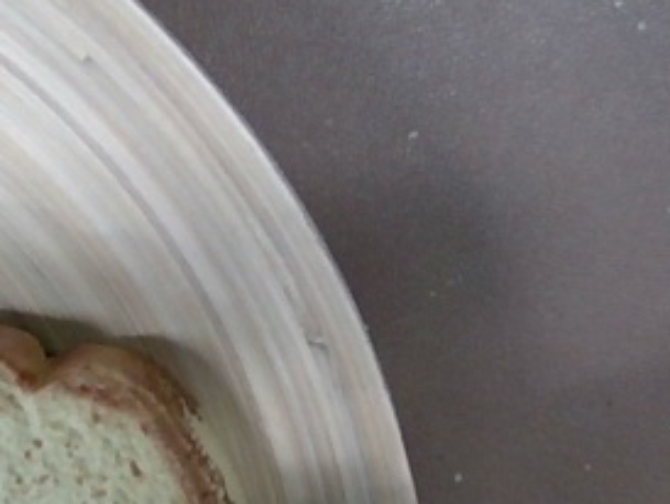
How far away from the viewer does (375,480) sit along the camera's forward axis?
0.486 feet

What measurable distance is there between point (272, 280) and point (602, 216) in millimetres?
76

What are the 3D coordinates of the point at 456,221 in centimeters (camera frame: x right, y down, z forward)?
(2.3, -0.6, 18.7)

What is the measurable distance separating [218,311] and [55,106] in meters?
0.04

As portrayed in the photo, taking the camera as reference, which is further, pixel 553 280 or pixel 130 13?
pixel 553 280

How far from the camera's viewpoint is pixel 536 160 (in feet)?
0.61

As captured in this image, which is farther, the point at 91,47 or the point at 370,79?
the point at 370,79

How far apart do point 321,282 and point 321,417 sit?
2.2 cm

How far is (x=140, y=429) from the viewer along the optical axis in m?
0.15

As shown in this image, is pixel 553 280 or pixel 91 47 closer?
pixel 91 47

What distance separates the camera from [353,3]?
0.593ft

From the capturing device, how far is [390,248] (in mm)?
188

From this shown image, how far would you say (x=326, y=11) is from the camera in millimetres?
181

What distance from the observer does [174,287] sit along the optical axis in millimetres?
149

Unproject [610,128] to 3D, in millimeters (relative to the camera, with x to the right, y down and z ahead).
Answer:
(52, -24, 184)

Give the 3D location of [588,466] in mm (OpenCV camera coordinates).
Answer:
(51, 43, 195)

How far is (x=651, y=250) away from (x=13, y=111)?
0.12m

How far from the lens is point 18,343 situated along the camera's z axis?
0.15m

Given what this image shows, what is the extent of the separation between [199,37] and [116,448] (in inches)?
3.18

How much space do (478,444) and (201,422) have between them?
6.6 cm

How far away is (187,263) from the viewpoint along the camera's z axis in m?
0.15
